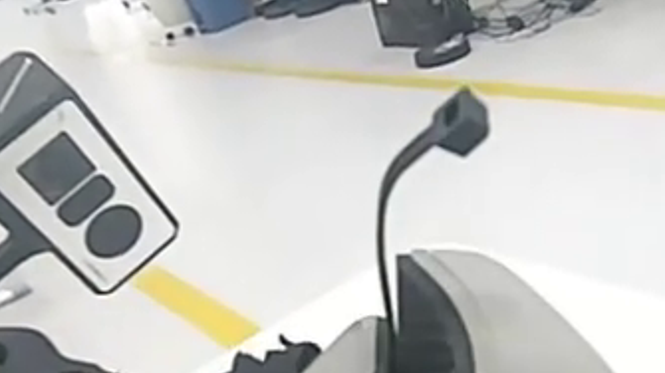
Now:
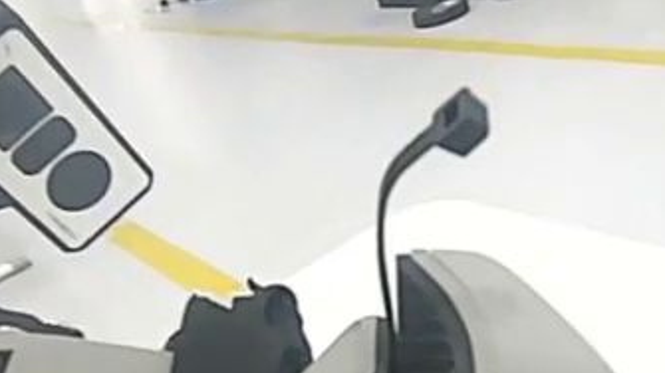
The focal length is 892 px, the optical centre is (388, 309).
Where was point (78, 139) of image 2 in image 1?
[115, 195]
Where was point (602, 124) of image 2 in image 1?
[599, 165]
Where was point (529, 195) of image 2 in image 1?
[532, 238]
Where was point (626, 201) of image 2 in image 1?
[622, 242]
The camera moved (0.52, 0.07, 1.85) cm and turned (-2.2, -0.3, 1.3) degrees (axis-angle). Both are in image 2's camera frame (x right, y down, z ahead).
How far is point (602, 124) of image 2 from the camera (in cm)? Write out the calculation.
In image 1: (599, 165)
Lens distortion: small
Without the rotation = (599, 165) rotated by (2.2, 0.3, -1.3) degrees = (602, 125)
Parallax in y = 125 - 124 = 1 px, too small to triangulate
Depth by eye: about 233.4 cm
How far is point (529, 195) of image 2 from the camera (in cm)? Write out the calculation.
In image 1: (532, 238)
Lens distortion: small
Without the rotation = (532, 238) rotated by (2.2, 0.3, -1.3) degrees = (535, 200)
Parallax in x = 535 - 529 = 6 px, too small to triangulate
Depth by eye: about 212.3 cm
